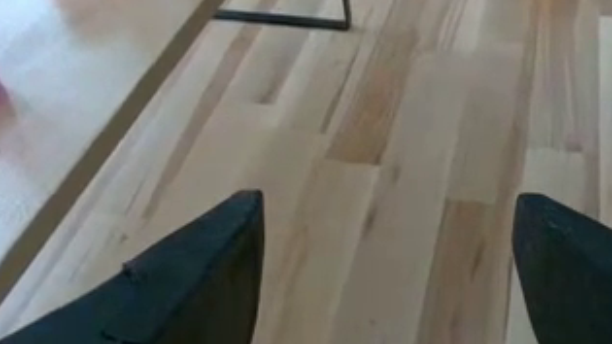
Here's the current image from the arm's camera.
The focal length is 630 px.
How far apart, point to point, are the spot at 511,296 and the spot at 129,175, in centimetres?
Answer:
25.9 centimetres
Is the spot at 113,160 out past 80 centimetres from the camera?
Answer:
no
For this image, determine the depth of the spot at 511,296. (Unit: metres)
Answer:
0.330 metres
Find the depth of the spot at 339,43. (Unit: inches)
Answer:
19.3 inches
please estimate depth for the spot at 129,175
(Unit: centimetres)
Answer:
43.7 centimetres
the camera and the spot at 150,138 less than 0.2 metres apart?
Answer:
no
